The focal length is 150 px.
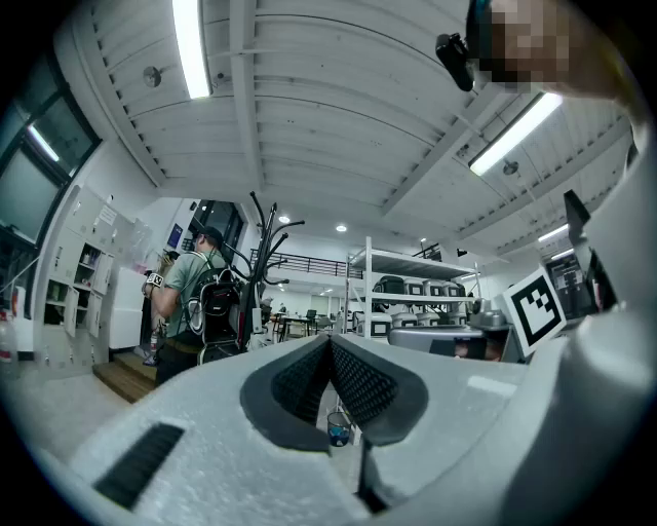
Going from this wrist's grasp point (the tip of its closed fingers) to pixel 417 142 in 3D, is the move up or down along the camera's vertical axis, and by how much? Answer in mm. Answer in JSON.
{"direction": "up", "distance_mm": 1296}

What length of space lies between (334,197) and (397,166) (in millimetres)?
1029

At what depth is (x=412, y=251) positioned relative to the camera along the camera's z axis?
4.985 meters

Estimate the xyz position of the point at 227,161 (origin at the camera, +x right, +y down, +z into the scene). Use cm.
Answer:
(-132.9, -128.7, 159.5)

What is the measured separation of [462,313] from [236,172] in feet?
12.934

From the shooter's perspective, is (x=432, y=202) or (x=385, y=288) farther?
(x=432, y=202)

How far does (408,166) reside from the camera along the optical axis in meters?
1.588

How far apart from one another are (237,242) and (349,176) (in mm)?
5480

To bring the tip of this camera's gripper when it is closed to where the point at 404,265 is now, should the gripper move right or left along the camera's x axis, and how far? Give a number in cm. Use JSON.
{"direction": "right", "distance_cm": 86.3}

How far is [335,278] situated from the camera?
609.8 cm

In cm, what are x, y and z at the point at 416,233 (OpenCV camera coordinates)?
(170.1, -53.0, 279.2)

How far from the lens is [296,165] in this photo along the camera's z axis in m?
1.734

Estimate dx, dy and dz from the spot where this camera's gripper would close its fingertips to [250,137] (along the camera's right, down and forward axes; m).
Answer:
(-0.779, -1.266, 1.073)

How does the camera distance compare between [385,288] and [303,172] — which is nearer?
[385,288]

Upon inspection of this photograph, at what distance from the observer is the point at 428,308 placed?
7.302 ft

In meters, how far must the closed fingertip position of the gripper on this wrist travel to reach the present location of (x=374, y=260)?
1.566

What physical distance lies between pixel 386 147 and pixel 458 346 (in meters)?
1.893

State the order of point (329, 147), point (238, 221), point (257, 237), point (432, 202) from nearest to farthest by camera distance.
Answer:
point (329, 147), point (432, 202), point (238, 221), point (257, 237)

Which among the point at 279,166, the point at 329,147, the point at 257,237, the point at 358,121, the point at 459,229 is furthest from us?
the point at 257,237

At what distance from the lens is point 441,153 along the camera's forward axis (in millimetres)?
1167

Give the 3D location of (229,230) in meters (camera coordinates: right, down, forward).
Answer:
(-3.658, -1.097, 5.031)

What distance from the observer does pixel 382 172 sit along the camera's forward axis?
5.665 feet

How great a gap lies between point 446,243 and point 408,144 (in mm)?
2273

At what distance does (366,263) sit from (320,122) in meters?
1.450

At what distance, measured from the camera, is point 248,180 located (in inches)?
75.24

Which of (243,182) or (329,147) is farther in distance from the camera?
(243,182)

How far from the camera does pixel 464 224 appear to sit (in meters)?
2.430
